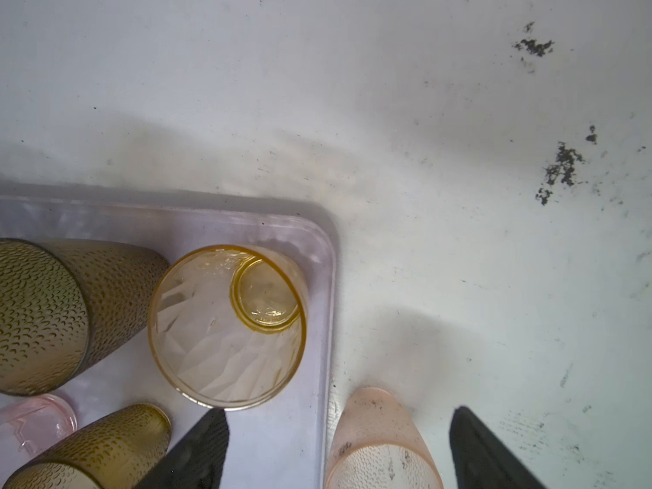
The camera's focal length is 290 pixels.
Suppose a leash fixed at the camera lets a toy go as far as the faceted pink tumbler at (22, 429) at most. Could the toy get to the amber tumbler at (43, 305)? Answer: Yes
Suppose you list the objects from nearest to farthest relative to the camera. Is the amber tumbler at (43, 305) listed later than the faceted pink tumbler at (22, 429)? Answer: No
Would a sideways shift to the camera's right take the gripper away from or toward the amber tumbler at (43, 305)? Answer: Away from
